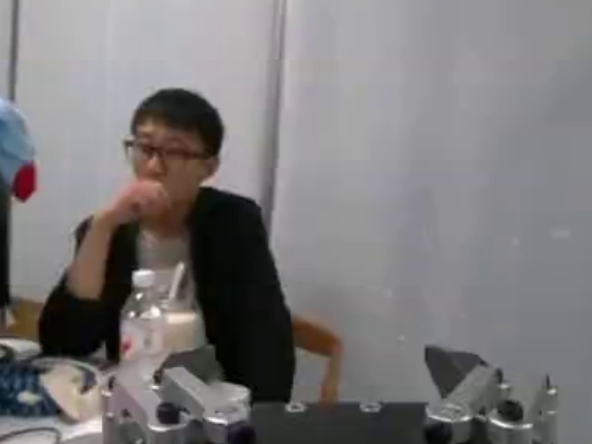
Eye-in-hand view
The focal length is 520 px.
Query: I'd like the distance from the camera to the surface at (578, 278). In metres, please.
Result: That's 1.665 metres.
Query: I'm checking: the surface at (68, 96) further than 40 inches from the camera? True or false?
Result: True
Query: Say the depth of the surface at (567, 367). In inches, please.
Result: The depth is 65.7 inches.
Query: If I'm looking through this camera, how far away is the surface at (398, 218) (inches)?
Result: 72.2 inches, roughly.
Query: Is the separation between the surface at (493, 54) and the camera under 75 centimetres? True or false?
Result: False
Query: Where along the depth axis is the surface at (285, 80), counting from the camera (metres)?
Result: The surface at (285, 80) sits about 1.961 metres away.
